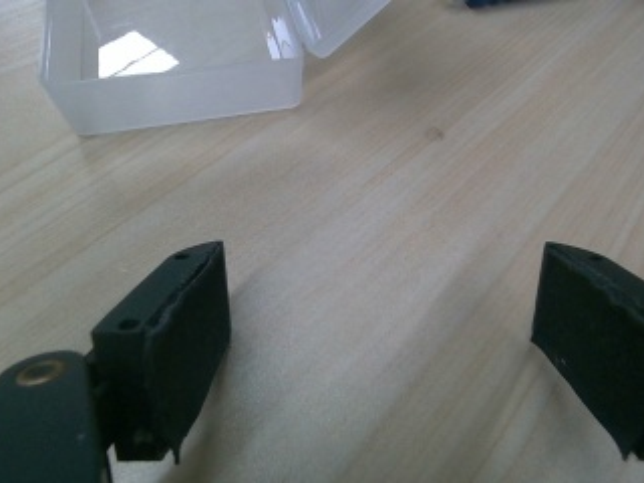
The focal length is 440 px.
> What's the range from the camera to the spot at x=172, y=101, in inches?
About 5.1 in from the camera.
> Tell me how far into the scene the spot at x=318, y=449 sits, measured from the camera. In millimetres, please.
I'd estimate 93 mm.
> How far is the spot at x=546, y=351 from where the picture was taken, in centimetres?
The spot at x=546, y=351 sits about 9.8 cm away.
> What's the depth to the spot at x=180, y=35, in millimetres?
Depth: 160 mm.
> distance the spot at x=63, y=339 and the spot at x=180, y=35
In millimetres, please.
113 mm or so.
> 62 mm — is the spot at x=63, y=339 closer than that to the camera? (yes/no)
no
